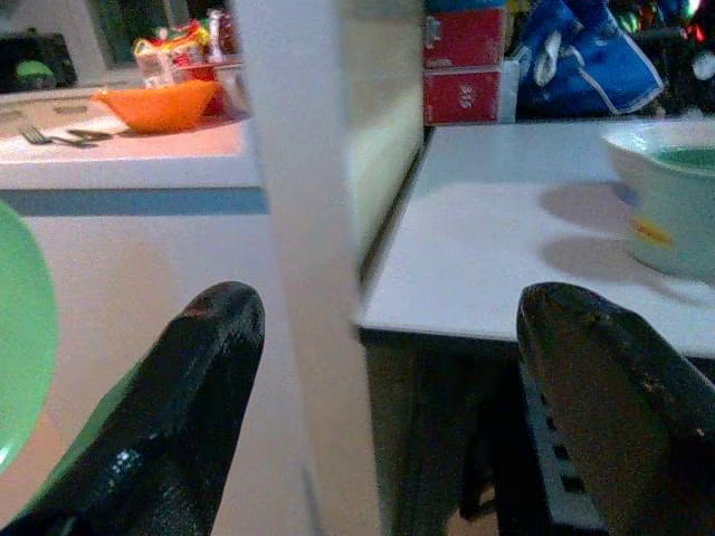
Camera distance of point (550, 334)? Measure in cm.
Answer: ~8.8 centimeters
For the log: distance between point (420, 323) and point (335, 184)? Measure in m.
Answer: ~0.190 meters
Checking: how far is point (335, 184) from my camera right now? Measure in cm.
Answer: ~43.7 centimeters
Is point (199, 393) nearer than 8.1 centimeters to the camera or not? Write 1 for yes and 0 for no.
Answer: 1
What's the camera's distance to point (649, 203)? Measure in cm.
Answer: ~33.5 centimeters
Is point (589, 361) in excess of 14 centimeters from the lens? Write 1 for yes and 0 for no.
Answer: 0
